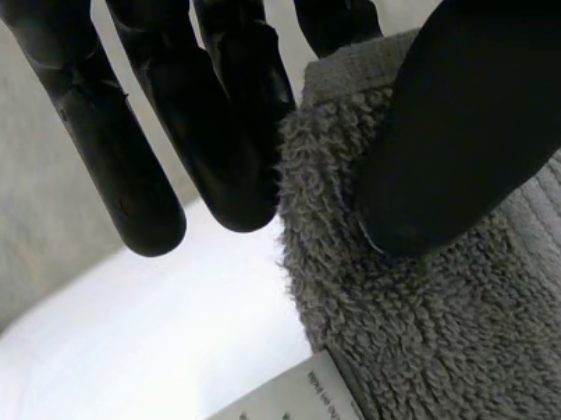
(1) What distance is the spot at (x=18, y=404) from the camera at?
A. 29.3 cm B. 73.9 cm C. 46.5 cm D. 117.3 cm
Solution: C. 46.5 cm
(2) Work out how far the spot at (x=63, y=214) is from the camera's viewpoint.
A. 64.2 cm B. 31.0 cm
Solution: A. 64.2 cm
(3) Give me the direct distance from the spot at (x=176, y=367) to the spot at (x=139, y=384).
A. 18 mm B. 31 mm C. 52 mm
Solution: B. 31 mm
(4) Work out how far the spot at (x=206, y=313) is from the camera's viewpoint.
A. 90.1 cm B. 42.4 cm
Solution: B. 42.4 cm
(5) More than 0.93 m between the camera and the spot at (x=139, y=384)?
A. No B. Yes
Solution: A. No
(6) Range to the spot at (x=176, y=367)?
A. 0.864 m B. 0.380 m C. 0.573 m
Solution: B. 0.380 m
